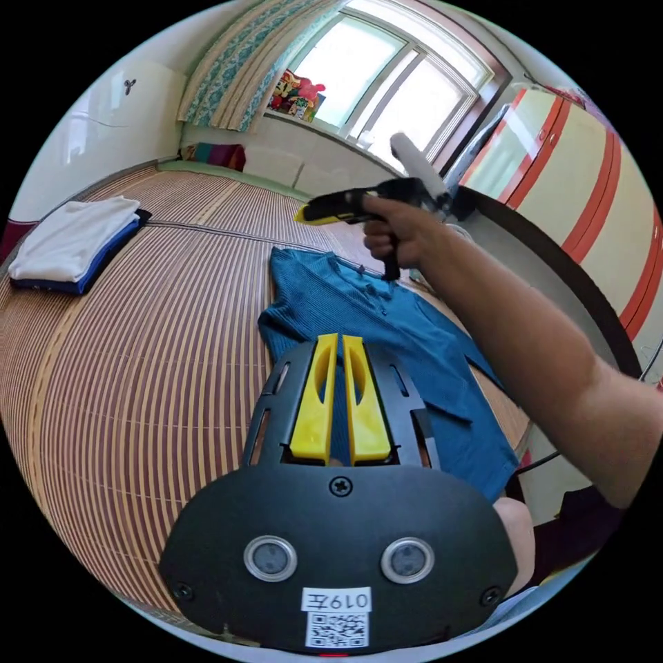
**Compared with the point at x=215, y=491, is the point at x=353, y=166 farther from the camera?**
yes

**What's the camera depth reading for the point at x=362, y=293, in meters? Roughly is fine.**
0.51 m, roughly.

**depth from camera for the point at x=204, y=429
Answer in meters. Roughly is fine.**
Around 0.17 m.

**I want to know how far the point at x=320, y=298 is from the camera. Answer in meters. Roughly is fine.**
Estimated at 0.40 m.

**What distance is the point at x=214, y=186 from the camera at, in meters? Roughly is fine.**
It's 0.65 m away.

